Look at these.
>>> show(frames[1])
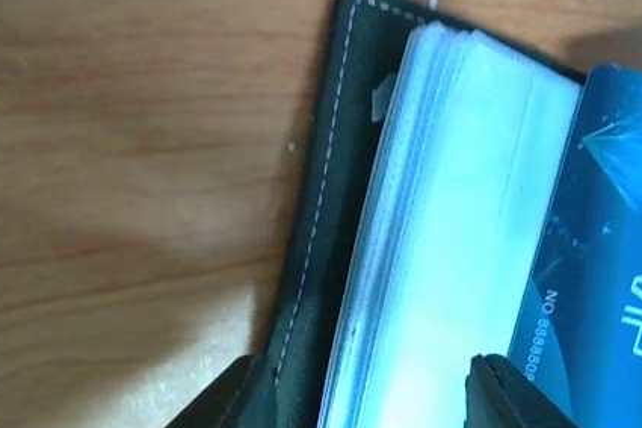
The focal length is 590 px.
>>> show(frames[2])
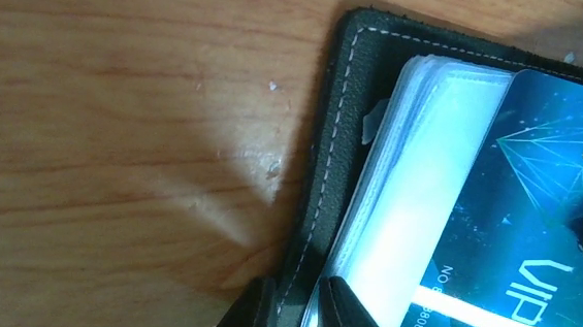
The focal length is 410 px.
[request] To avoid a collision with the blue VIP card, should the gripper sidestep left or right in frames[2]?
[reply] left
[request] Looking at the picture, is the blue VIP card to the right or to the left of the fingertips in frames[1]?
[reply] right
